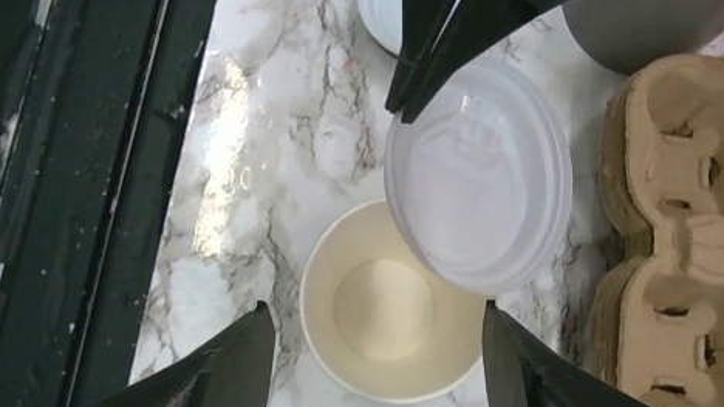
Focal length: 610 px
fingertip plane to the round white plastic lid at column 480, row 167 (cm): 9.8
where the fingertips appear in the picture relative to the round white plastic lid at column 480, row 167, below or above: below
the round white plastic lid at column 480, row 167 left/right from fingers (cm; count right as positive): 3.8
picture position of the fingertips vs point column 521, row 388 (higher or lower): higher
